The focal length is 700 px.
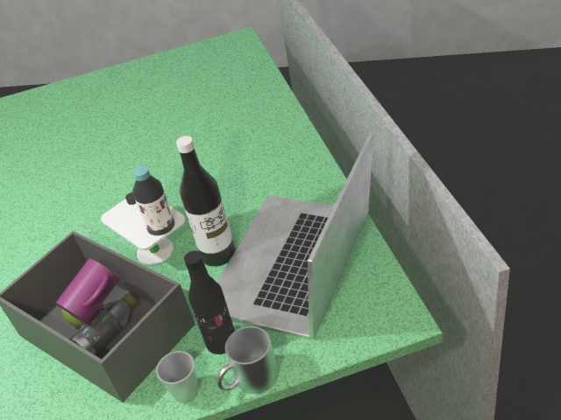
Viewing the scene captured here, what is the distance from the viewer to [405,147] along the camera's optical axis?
1.453 meters

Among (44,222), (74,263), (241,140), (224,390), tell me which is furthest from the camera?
(241,140)

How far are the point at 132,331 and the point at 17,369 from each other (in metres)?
0.296

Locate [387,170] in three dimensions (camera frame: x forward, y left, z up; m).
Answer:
(1.612, -0.248, 0.092)

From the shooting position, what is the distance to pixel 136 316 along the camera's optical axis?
1386 mm

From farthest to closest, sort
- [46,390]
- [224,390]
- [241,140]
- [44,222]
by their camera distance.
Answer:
[241,140] > [44,222] > [46,390] > [224,390]

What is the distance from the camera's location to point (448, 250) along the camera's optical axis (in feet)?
4.537

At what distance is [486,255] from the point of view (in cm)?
120.3

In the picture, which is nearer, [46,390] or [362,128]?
[46,390]

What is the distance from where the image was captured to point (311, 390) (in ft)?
7.443

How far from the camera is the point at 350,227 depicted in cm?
135.2

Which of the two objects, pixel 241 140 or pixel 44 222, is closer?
pixel 44 222

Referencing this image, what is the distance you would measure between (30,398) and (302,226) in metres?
0.631

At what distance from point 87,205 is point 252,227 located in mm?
434

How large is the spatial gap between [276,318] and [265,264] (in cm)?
14.5

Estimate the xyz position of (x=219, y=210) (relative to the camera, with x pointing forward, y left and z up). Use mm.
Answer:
(1377, 120, -1)

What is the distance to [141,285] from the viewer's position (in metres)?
1.374

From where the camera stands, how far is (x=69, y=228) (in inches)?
63.71

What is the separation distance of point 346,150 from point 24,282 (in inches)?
37.07

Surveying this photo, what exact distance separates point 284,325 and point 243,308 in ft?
0.309

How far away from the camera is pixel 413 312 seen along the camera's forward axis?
4.247ft

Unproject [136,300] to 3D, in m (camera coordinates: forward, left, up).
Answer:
(1.417, 0.292, -0.184)

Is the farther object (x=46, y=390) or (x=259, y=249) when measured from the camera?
(x=259, y=249)
